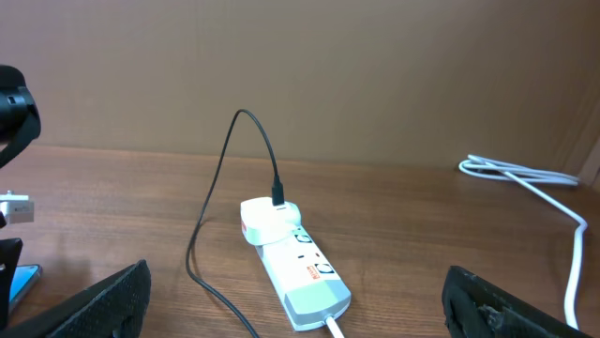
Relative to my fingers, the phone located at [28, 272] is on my left.
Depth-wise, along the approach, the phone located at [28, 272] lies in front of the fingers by 17.1 centimetres.
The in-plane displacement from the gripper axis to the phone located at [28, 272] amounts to 28.6 centimetres to the left and 16.3 centimetres down.
